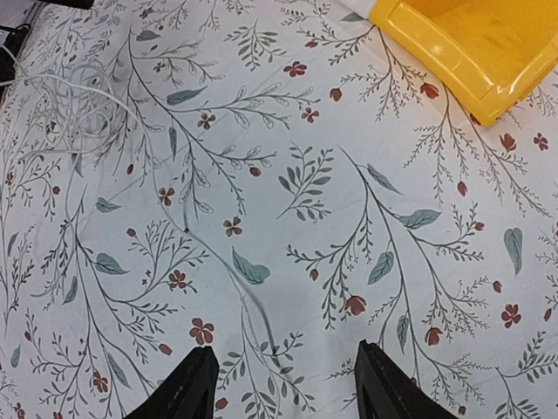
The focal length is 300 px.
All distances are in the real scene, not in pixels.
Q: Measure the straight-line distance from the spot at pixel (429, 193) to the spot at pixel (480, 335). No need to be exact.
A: 0.10 m
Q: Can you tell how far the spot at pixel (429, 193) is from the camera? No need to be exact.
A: 0.18 m
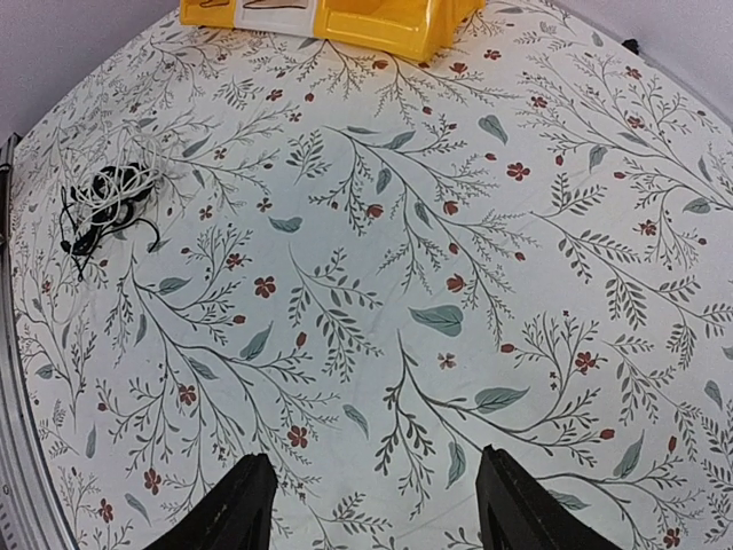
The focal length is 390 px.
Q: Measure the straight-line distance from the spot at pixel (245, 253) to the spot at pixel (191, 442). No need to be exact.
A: 0.14 m
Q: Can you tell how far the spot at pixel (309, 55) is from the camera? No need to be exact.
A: 0.36 m
